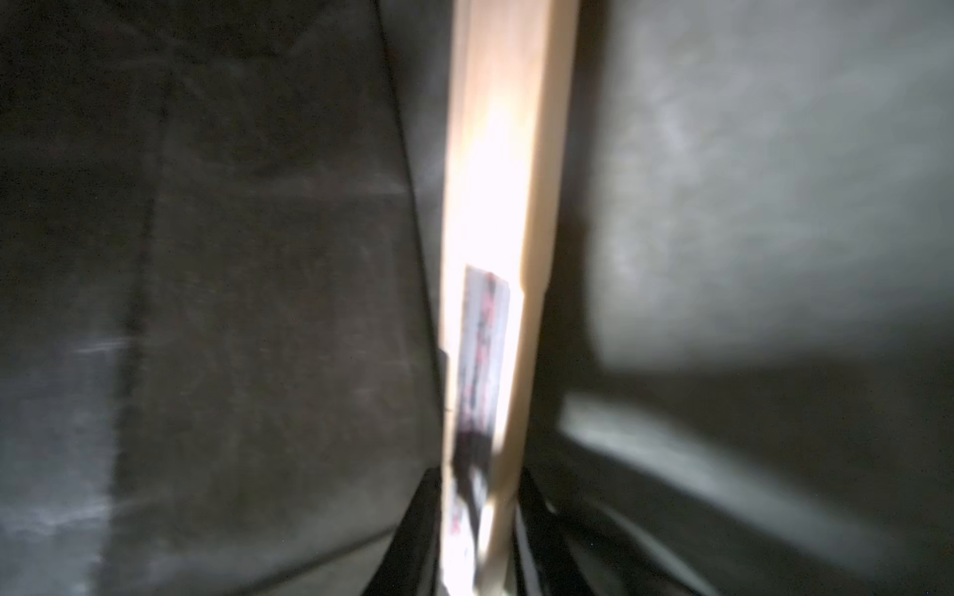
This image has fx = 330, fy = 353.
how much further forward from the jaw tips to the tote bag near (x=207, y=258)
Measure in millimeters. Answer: Around 42 mm
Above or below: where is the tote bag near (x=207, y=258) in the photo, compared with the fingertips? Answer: Above
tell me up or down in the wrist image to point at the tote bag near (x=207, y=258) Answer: Up
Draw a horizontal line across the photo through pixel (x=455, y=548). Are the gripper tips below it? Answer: No
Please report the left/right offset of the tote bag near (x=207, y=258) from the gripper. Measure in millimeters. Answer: Left by 90 mm
